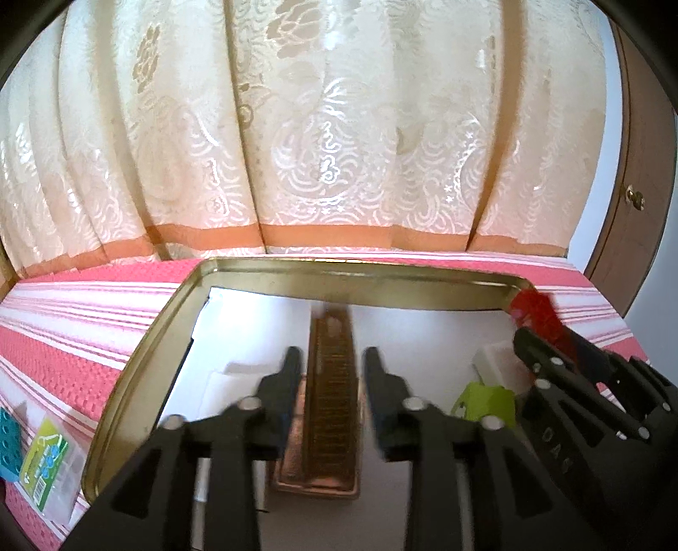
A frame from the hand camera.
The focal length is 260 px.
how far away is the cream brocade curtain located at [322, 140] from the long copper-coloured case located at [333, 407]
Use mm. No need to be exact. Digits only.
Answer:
232
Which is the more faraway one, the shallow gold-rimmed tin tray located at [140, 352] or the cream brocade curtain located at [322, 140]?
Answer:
cream brocade curtain
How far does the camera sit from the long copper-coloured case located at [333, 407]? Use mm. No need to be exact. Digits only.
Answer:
97
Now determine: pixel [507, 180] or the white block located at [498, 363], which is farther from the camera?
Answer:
pixel [507, 180]
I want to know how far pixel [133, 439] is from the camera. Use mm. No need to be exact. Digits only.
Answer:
96
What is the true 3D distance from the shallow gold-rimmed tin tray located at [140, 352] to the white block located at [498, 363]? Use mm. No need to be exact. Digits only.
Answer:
226
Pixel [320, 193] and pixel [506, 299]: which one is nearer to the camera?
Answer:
pixel [506, 299]
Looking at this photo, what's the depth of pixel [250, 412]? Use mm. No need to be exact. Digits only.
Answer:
72
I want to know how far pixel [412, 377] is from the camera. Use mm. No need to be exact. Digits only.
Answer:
167
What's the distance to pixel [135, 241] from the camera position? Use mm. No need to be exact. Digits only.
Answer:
261
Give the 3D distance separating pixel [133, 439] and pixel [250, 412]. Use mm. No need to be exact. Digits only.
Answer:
100
